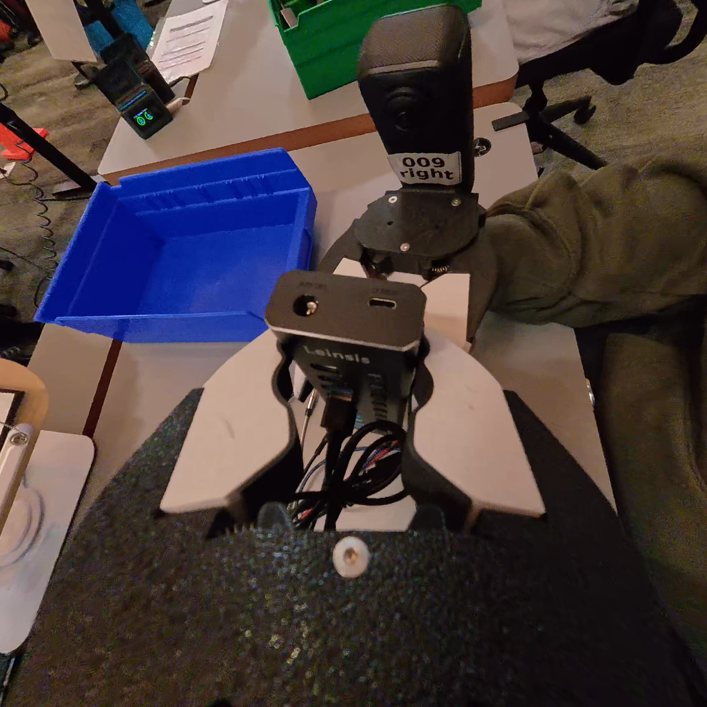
- How far is the spot at pixel (150,403) beyond the spot at pixel (112,500) as seen from the camera? In centimeters, please. Just the number.
= 33
- Find the real distance, not the image one, between the table at pixel (535,382) and the spot at pixel (141,493). In centimeters, please. Just the number.
= 32
- Checking: how far is the spot at pixel (69,135) from my camera right now? In centimeters, please. Just the number.
= 225
- How far away does the table at pixel (535,382) sit from the point where this was shot? In centimeters, please. Just the number.
= 29
- Which is nearer to the camera, would you say: the spot at pixel (180,407) or the spot at pixel (141,493)?
= spot at pixel (141,493)
- What's the depth to the spot at pixel (687,89)? In centimeters, please. Just the number.
= 116
